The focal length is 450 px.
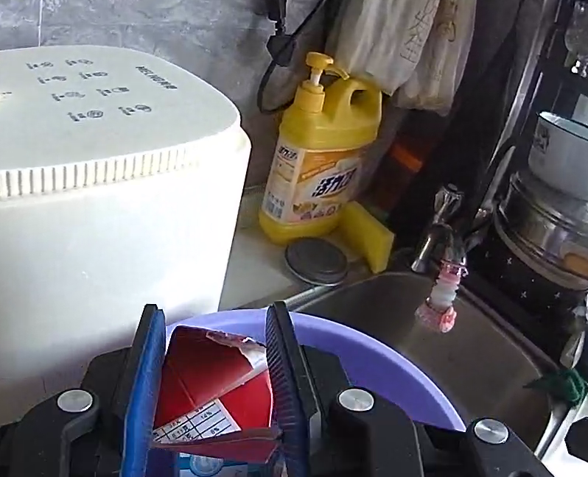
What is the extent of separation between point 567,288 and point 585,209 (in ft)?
0.35

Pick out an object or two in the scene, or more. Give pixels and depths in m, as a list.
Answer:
- white appliance [65,188]: 0.160 m
- purple bucket [366,351]: 0.249 m

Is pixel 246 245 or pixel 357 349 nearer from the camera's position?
pixel 357 349

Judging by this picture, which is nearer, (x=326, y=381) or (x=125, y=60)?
(x=326, y=381)

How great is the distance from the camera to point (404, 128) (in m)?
0.66

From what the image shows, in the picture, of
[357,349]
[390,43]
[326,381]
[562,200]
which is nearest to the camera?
[326,381]

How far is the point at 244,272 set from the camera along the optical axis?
0.53 m

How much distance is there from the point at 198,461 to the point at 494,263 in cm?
49.8

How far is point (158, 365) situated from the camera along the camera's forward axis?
105 mm

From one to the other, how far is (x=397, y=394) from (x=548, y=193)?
0.45 metres

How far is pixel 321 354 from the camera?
0.10 metres

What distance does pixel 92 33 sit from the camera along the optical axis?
0.34 m

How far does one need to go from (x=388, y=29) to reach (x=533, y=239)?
0.32 m

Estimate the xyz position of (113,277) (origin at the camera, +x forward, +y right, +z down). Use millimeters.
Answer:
(199, -83, 19)

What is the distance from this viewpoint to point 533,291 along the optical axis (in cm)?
55.4

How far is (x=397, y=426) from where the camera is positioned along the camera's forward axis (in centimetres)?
7.6

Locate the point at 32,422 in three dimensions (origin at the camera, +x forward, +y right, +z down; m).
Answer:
(0.066, -0.045, 0.034)

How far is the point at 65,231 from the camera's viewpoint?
0.17 m
